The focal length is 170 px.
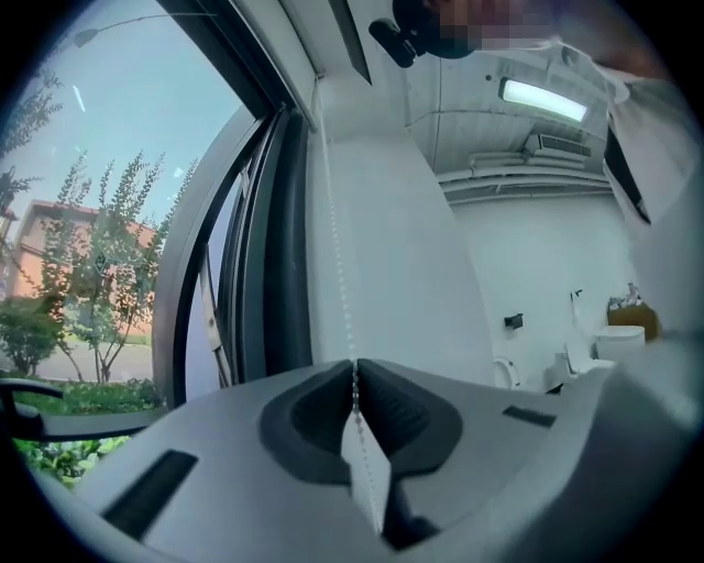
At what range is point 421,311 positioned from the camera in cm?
19.0

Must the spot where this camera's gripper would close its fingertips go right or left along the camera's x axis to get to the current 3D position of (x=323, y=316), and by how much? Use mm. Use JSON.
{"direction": "left", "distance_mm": 48}

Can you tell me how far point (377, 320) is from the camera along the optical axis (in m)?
0.20

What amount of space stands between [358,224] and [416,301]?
0.14m

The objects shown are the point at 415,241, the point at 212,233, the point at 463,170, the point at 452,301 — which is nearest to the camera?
the point at 452,301

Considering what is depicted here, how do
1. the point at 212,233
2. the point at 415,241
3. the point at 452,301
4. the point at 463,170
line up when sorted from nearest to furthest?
the point at 452,301
the point at 415,241
the point at 212,233
the point at 463,170

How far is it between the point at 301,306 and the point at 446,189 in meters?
2.05

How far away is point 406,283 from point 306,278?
0.14 metres

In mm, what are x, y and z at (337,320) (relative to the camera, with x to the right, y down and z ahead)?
(-21, 54, 219)

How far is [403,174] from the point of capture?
241 millimetres

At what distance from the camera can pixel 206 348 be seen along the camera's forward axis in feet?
0.69

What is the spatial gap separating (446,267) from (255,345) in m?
0.25

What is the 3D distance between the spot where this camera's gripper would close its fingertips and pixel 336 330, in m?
0.11

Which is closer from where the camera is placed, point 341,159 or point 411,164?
point 411,164

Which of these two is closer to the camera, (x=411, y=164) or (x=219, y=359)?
(x=219, y=359)

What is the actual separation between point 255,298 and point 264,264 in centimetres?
6.2

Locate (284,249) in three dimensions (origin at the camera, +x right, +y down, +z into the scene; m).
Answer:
(-0.099, -0.045, 0.226)

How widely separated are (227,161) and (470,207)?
2.39 metres

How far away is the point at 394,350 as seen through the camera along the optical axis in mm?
188

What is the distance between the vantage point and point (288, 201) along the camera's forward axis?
0.821ft

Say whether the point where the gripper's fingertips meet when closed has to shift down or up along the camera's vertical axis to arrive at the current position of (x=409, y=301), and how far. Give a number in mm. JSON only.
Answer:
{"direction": "up", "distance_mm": 27}

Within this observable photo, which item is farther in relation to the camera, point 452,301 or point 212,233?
point 212,233

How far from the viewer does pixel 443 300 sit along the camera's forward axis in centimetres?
18.5

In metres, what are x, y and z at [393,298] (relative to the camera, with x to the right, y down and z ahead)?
(0.051, 0.023, 0.204)

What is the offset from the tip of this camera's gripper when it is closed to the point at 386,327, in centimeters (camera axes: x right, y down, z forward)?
(3.4, 0.4, 8.8)

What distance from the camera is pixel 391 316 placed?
0.654 ft

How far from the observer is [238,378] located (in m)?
0.14
